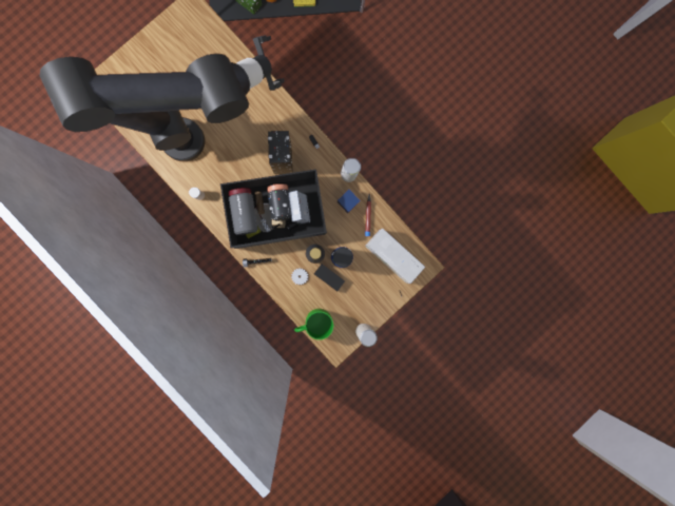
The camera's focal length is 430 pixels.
How far away from the viewer does the mug at pixel (317, 324) sit, in m?

1.45 m

Depth to the spot at pixel (601, 13), please. Answer in m.

2.23 m

Find out if the block at pixel (329, 277) is farther than 0.62 m from the camera

yes

Looking at this photo, would you say the spot at pixel (247, 182) is nearer to the camera than the spot at pixel (44, 56)?

yes

Give the depth of the box at pixel (299, 207) relative to the camera. Answer in m.

1.33 m

